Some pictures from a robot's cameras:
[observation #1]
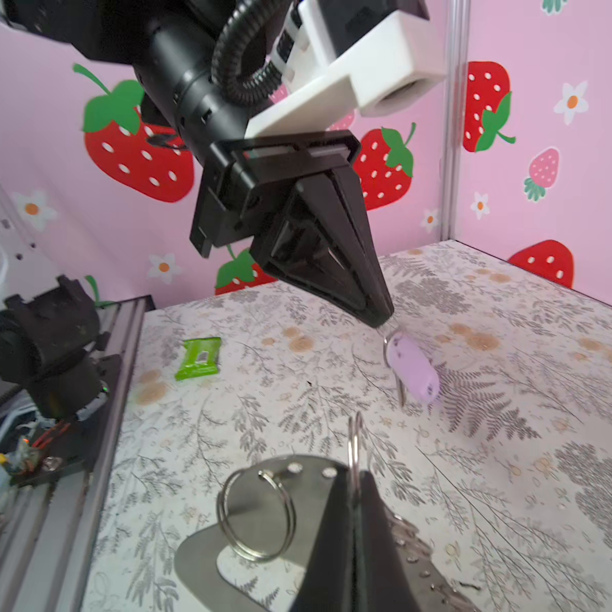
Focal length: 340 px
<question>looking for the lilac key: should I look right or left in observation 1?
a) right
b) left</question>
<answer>a</answer>
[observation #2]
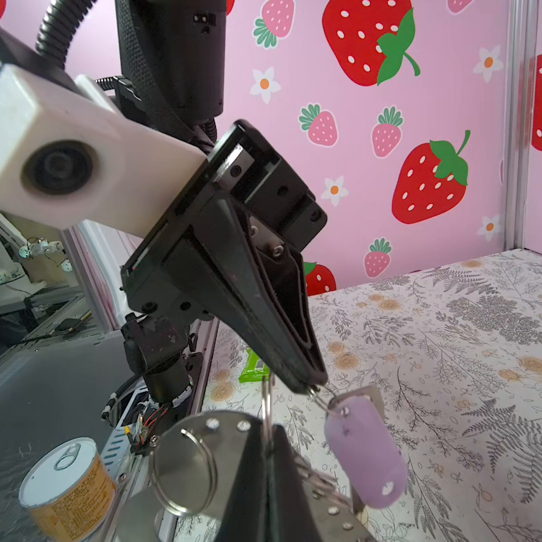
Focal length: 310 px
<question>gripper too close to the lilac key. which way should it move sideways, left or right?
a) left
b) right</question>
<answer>a</answer>
